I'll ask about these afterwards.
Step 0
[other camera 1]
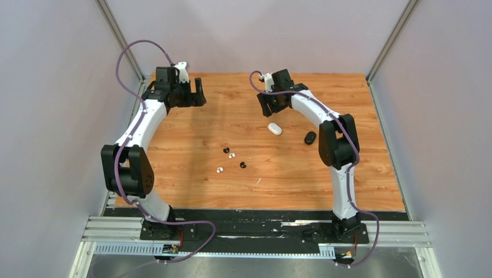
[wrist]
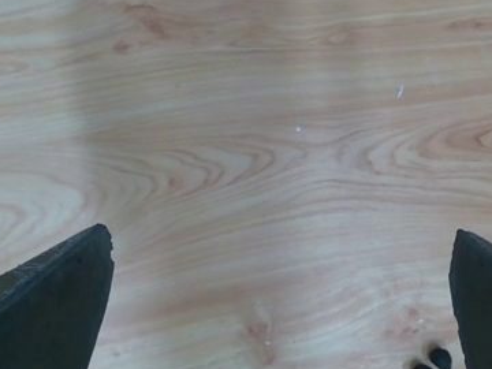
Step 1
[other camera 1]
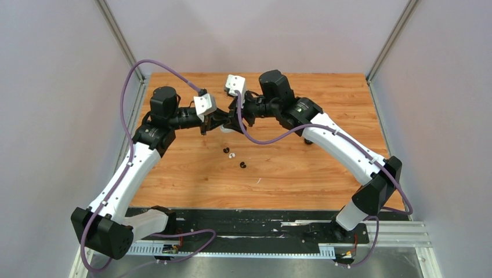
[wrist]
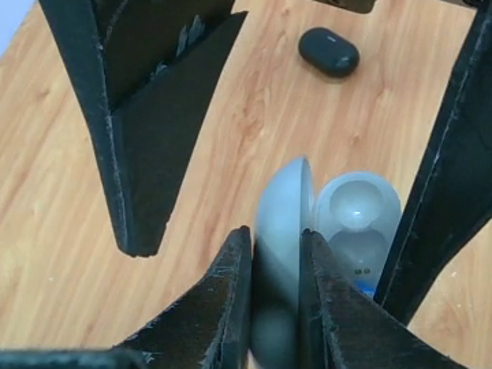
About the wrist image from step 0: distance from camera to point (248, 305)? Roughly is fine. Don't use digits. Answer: Thirty-three centimetres
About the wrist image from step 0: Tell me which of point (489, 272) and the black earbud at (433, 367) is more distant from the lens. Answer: The black earbud at (433, 367)
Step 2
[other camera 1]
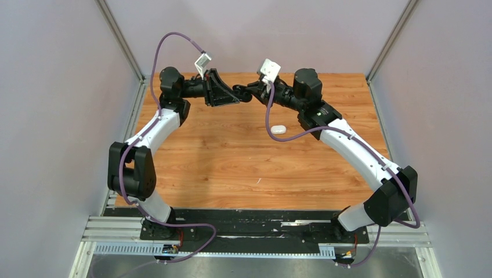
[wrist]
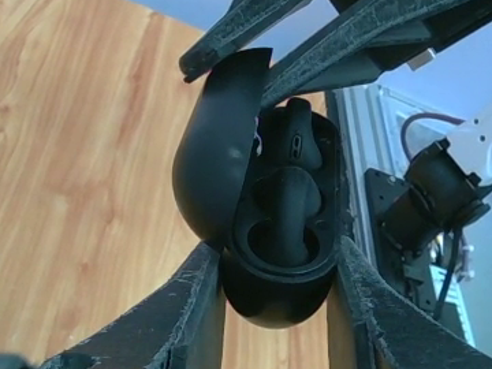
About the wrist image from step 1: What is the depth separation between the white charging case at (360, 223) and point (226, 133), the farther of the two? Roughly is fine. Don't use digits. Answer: Forty-one centimetres
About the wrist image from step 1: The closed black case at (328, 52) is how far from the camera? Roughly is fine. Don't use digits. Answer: Fifty-six centimetres
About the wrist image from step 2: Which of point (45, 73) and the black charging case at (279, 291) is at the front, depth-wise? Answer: The black charging case at (279, 291)
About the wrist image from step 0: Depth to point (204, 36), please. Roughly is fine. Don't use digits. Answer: Thirty-one centimetres
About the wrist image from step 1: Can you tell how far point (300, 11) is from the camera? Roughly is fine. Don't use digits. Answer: Sixty-two centimetres
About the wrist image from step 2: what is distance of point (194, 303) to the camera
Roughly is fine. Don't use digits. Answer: Ten centimetres
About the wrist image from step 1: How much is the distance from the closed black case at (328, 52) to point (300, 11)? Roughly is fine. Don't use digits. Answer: Nine centimetres
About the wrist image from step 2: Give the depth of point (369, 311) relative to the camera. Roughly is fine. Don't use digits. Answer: Nine centimetres
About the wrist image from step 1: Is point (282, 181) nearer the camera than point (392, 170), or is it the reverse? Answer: Point (282, 181)
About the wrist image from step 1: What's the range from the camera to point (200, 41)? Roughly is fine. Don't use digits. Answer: Fifteen centimetres
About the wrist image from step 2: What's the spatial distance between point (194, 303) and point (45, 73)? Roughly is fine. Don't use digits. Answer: Fifty-eight centimetres
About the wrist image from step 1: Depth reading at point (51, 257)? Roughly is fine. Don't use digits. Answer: Fifty-five centimetres
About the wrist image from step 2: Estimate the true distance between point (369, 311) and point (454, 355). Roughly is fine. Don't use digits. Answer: Two centimetres
